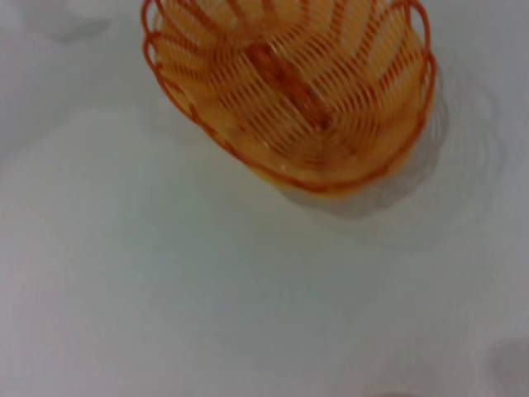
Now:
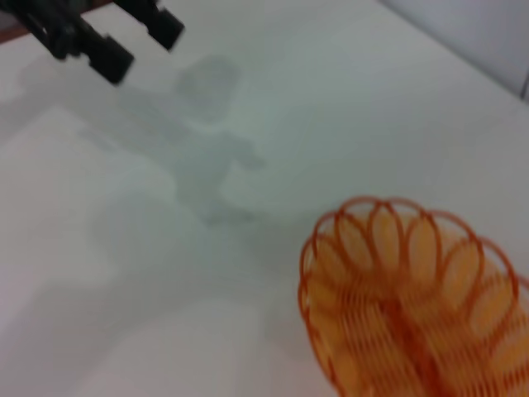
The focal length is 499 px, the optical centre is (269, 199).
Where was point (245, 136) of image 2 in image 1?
out of view
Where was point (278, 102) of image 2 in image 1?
out of view
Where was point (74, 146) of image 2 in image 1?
out of view
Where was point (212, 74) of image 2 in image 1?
out of view
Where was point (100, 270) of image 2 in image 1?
out of view
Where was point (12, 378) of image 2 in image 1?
out of view
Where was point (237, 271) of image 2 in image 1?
[105, 75]
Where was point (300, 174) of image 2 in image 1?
out of view
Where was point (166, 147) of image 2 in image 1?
out of view
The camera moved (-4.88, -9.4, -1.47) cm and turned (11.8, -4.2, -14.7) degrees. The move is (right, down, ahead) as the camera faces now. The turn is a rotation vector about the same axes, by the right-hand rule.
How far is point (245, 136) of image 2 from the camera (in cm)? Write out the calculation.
Match in image 1: out of view, so can't triangulate
Depth ≈ 49.2 cm
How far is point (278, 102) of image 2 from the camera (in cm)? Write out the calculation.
Match in image 1: out of view, so can't triangulate
Depth ≈ 52.1 cm
